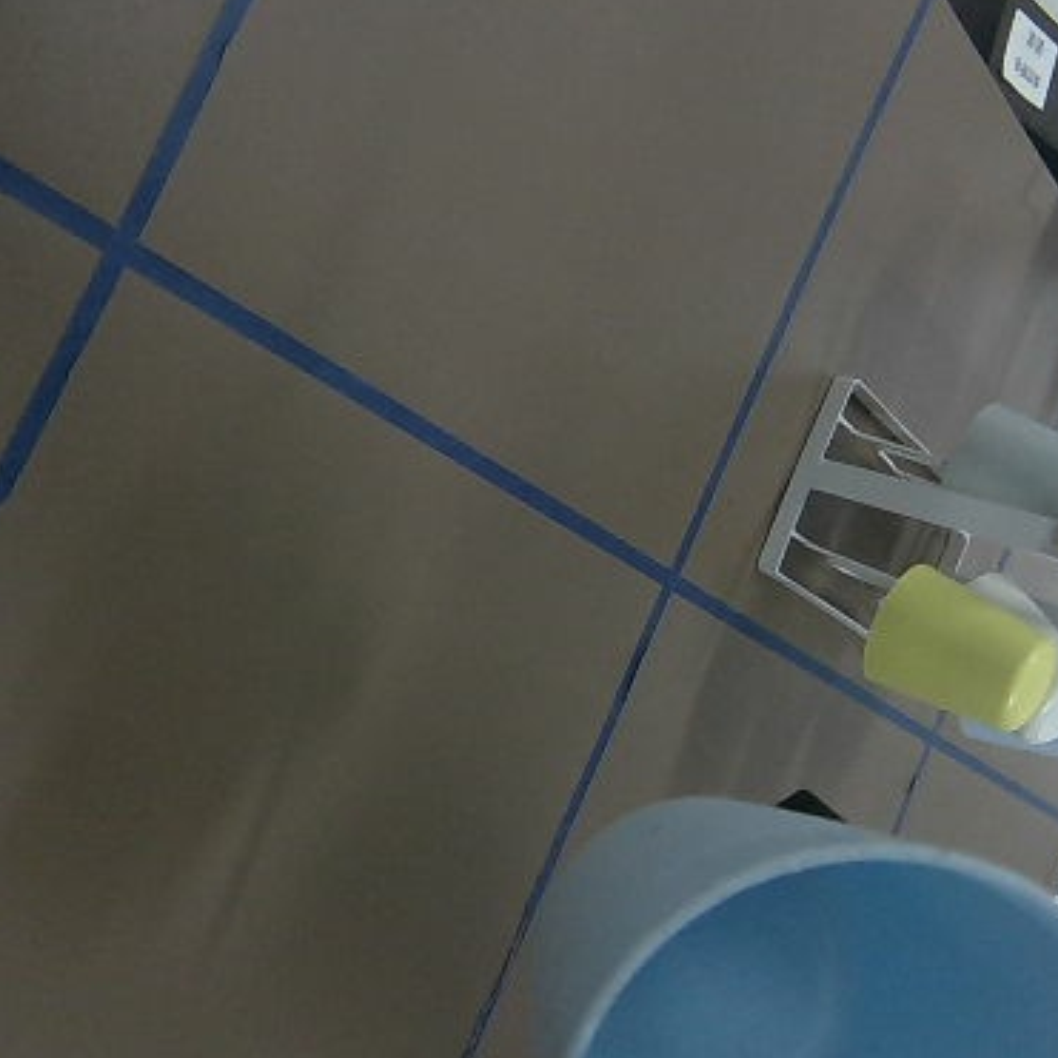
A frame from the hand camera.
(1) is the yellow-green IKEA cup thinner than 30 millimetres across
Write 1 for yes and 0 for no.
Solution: 0
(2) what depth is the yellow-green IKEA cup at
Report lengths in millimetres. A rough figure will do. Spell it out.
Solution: Seven hundred twenty-four millimetres.
